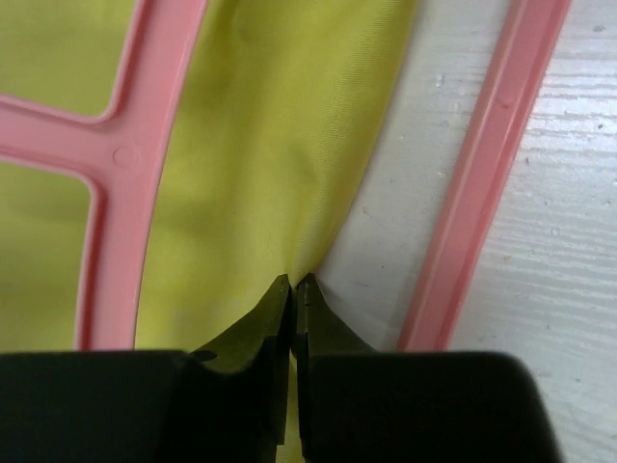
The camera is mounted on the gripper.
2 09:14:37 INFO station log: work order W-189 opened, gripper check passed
- Find the distance between the spot at x=574, y=161 and the yellow cloth at x=260, y=145. Use inches. Answer in JSON.
- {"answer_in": 4.1}
- Compare the depth of the spot at x=498, y=186 and the yellow cloth at x=260, y=145. Which is farther? Answer in JSON.
- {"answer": "yellow cloth at x=260, y=145"}
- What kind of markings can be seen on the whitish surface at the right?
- Faint streaks and small dark specks
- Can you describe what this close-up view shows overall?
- Dark gripper fingers at the bottom are closed on the edge of a yellow fabric. Pink plastic pieces lie on either side, one over the fabric and one on a pale, streaked surface.
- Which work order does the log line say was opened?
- The log line says work order W-189 was opened.
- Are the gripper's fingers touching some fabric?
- Yes, they are.
